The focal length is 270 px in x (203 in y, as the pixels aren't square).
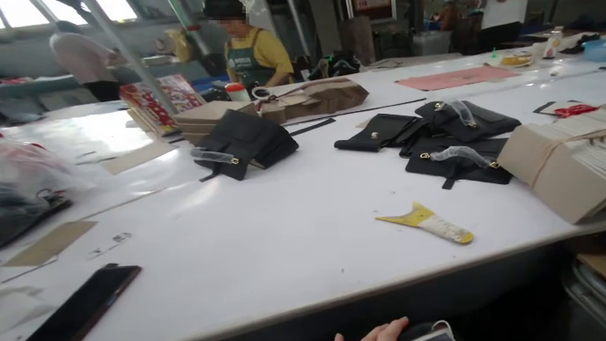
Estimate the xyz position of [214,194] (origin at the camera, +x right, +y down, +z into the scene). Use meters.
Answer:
(-0.203, 0.086, 0.747)

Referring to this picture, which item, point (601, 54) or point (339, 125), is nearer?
point (339, 125)

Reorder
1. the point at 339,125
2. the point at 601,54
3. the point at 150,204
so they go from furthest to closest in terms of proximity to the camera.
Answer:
1. the point at 601,54
2. the point at 339,125
3. the point at 150,204

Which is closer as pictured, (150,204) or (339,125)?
(150,204)

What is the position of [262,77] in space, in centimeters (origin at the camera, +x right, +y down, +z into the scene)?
(-20.9, -74.9, 198.6)

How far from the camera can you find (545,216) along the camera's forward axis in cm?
37.4

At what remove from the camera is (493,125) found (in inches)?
27.08

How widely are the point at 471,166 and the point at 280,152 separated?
50.3cm

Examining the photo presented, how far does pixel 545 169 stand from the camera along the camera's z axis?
1.288 ft

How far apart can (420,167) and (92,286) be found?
67.4cm

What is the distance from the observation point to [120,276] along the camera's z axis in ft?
1.73

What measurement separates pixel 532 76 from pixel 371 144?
40.15 inches

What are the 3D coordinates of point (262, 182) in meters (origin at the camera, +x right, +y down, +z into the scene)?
(-0.091, 0.046, 0.747)

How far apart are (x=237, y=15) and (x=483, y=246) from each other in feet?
6.87

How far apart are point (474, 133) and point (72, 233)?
0.98m

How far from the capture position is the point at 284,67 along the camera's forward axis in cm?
196.8

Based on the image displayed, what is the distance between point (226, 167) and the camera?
2.571ft

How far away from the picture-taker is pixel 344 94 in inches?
43.77

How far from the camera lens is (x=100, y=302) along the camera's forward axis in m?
0.48

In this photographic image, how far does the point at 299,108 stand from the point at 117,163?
64.3 centimetres

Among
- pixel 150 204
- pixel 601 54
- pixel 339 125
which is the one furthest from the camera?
pixel 601 54

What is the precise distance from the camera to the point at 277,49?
1967mm
